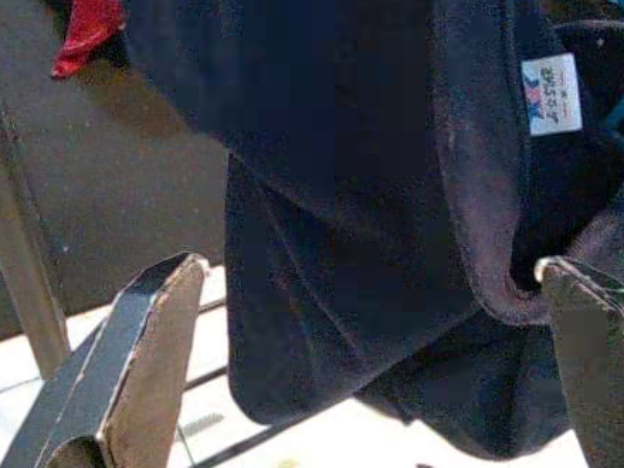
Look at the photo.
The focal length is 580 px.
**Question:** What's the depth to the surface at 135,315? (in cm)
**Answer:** Approximately 8.4 centimetres.

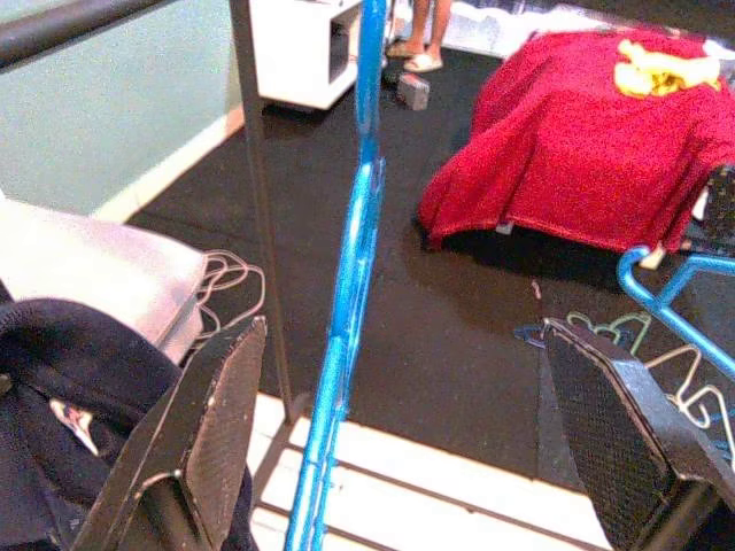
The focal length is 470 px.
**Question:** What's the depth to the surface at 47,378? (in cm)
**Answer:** Approximately 22.7 centimetres.

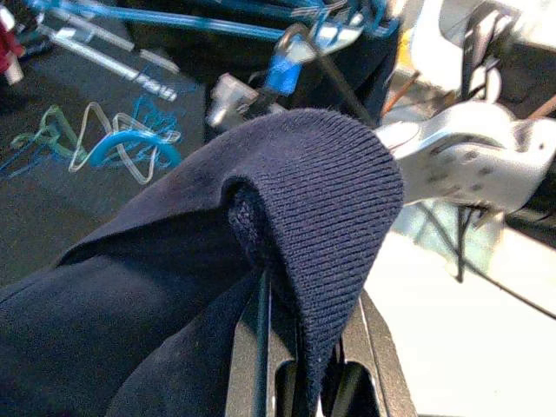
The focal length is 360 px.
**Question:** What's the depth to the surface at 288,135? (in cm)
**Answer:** Approximately 9.6 centimetres.

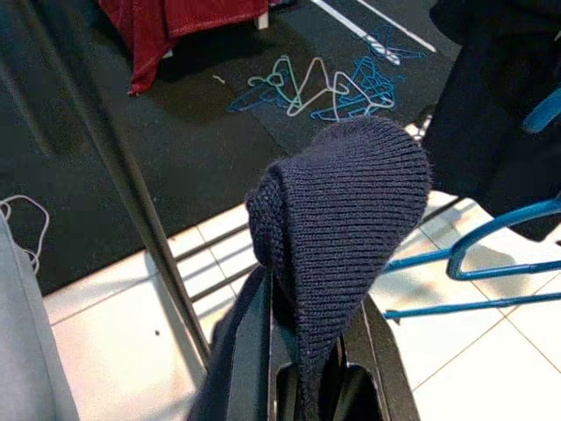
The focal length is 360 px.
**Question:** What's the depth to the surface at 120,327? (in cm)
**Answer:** Approximately 84.4 centimetres.

